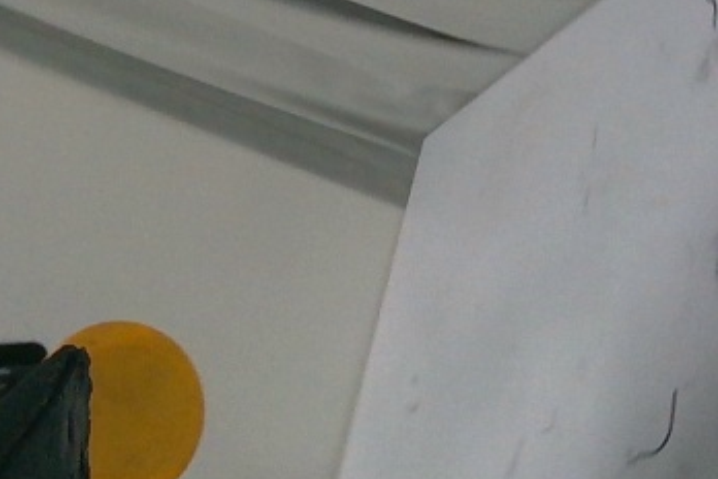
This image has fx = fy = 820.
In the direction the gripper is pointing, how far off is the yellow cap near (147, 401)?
Around 4.9 centimetres.
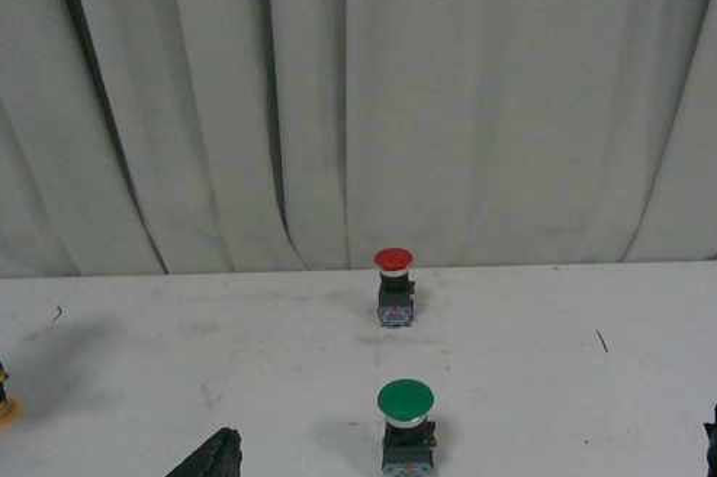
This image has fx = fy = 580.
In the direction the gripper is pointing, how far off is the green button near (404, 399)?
Around 22.3 centimetres.
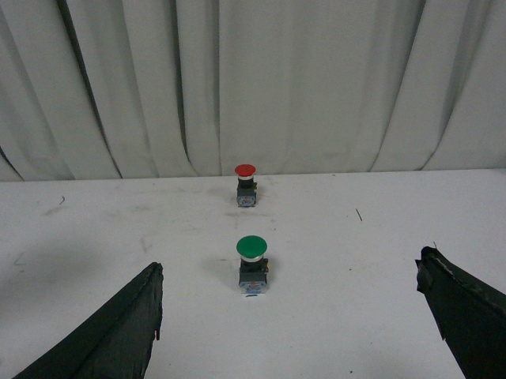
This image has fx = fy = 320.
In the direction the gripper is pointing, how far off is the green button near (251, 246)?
Around 22.3 centimetres.
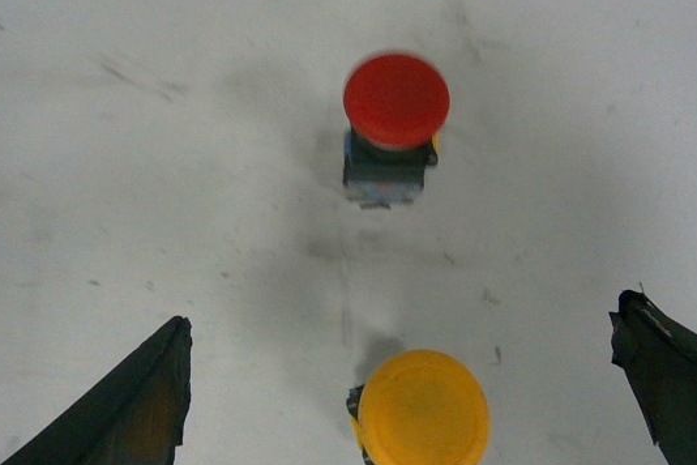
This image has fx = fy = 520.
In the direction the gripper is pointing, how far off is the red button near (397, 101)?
Around 10.2 centimetres.
